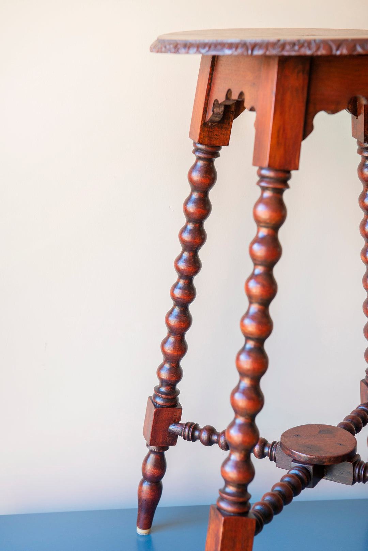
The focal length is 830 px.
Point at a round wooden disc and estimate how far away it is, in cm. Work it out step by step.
Pixel: (318, 444)
Edges: (280, 442), (356, 447)
Span in the image = sqrt((356 - 280)^2 + (447 - 442)^2) = 76 px
Real span: about 10.1 cm
Distance = focal length * real span / span in the image = 830 * 10.1 / 76 = 110.3 cm
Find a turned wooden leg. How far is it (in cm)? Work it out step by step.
Pixel: (175, 336)
Edges: (142, 532), (208, 146)
Span in the image = sqrt((208 - 142)^2 + (532 - 146)^2) = 392 px
Real span: about 55.2 cm
Distance = focal length * real span / span in the image = 830 * 55.2 / 392 = 116.9 cm
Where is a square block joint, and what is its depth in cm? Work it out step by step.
Pixel: (160, 423)
Edges: (159, 446), (162, 406)
Span in the image = sqrt((162 - 159)^2 + (446 - 406)^2) = 40 px
Real span: about 5.6 cm
Distance = focal length * real span / span in the image = 830 * 5.6 / 40 = 116.2 cm
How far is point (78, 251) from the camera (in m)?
1.247
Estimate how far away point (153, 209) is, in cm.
125.9
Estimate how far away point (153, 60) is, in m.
1.206
